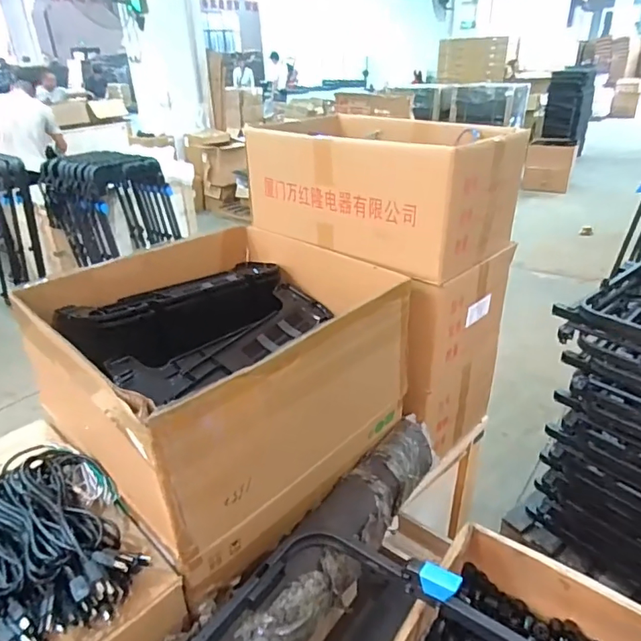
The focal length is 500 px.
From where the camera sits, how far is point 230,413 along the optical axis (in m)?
0.700

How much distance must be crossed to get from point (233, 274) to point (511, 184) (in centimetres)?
65.7

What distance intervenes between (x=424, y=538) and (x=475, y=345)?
449 millimetres

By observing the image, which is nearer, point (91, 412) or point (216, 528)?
point (216, 528)

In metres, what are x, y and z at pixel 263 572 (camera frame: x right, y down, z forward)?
(-0.086, 0.380, 0.747)

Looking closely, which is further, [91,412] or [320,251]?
[320,251]

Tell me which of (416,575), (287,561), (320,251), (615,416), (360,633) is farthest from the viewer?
(615,416)

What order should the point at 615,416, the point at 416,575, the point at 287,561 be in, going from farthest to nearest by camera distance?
the point at 615,416
the point at 287,561
the point at 416,575

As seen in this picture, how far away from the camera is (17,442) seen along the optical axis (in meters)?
1.010

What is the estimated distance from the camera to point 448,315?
3.332 feet

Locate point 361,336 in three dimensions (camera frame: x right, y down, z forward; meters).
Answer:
(0.073, 0.028, 0.883)

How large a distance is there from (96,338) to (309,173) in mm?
540

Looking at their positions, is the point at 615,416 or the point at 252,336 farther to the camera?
the point at 615,416

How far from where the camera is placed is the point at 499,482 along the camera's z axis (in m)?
2.057

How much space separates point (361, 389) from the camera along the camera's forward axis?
940mm

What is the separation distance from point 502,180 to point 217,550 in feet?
2.891

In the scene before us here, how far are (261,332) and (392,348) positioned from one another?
278 millimetres

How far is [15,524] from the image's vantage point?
2.594 feet

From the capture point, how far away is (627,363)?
135.5cm

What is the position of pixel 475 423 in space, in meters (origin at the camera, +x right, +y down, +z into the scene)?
(0.418, 0.277, 1.337)

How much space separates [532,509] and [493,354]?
0.771m

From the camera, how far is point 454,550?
0.825 m

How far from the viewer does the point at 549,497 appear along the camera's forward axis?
1631mm
